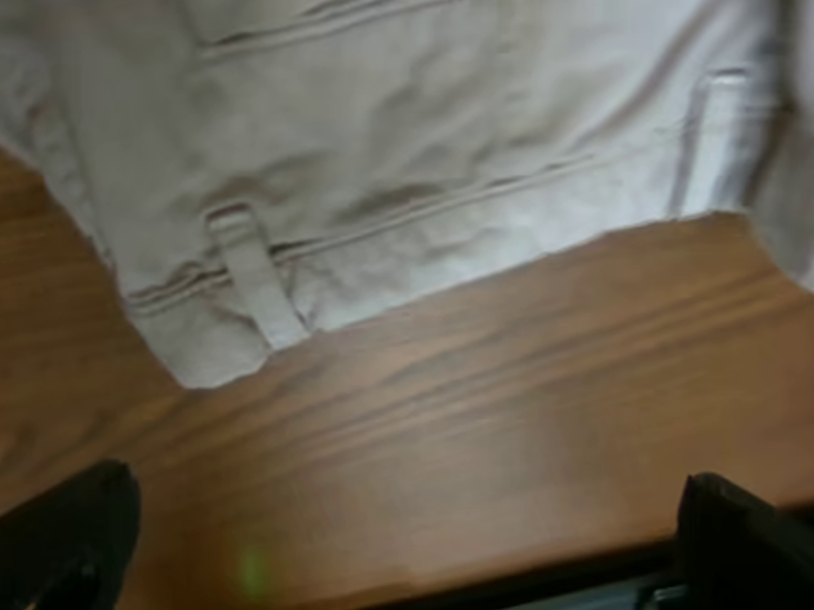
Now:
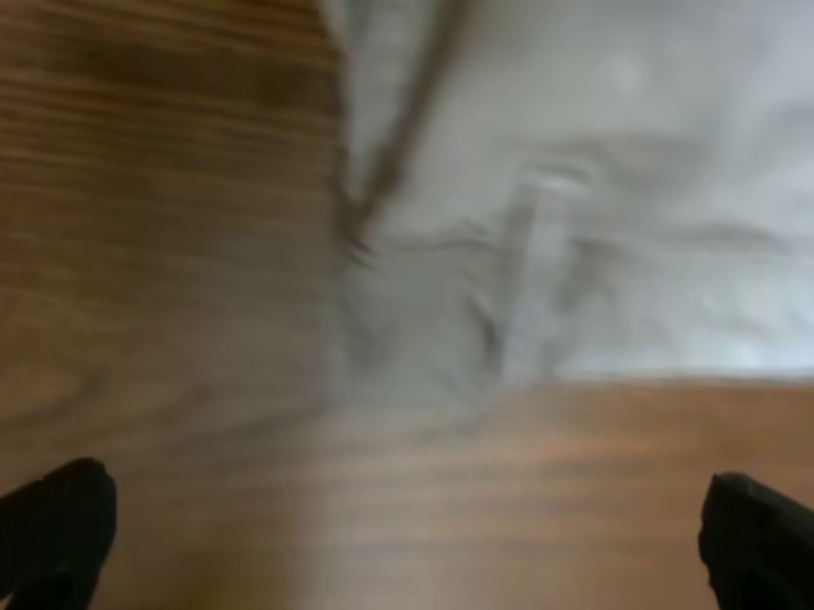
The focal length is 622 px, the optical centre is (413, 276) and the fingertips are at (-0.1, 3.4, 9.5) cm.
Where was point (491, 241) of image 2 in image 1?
[213, 269]
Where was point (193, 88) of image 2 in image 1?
out of view
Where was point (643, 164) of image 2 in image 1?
[291, 181]
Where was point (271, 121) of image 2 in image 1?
[40, 226]
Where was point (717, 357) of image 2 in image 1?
[441, 277]
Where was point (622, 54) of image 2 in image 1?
[219, 117]
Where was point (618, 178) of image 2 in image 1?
[277, 197]
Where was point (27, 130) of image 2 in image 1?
out of view
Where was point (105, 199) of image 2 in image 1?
out of view
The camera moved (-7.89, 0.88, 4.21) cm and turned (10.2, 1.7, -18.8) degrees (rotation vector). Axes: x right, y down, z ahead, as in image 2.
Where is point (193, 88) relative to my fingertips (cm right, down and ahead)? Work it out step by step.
Match in image 1: out of view, so can't triangulate
Depth by eye ≈ 12.9 cm
Right of the camera = (x - centre x) × depth / focal length = (193 - 413) × 12.9 / 622 = -4.6 cm
Down from the camera = (y - centre y) × depth / focal length = (88 - 276) × 12.9 / 622 = -3.9 cm
From the fingertips = (right, down, depth) - fingertips = (-4.6, -3.9, 12.9) - (-0.1, 3.4, 9.5) = (-4.5, -7.3, 3.4) cm
Would closing now pinch that exact spot? no
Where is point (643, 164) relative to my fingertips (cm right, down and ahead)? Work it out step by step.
Match in image 1: (291, 181)
Lens distortion: small
Without the rotation = (291, 181) rotated by (-10.2, -1.7, 18.8) degrees = (293, 254)
Parallax in x = 293 - 643 = -350 px
Pixels from centre = 293 - 413 = -120 px
Depth = (focal length × move right - pixels from centre × move ahead) / parallax = (622 × (-7.89) - (-120) × 4.21) / (-350) = (-4907.58 - (-505.2)) / (-350) = -4402.38 / (-350) = 12.6 cm
Right of the camera = (x - centre x) × depth / focal length = (643 - 413) × 12.6 / 622 = 4.7 cm
Down from the camera = (y - centre y) × depth / focal length = (164 - 276) × 12.6 / 622 = -2.3 cm
From the fingertips = (right, down, depth) - fingertips = (4.7, -2.3, 12.6) - (-0.1, 3.4, 9.5) = (4.8, -5.7, 3.1) cm
Would closing now pinch that exact spot? no
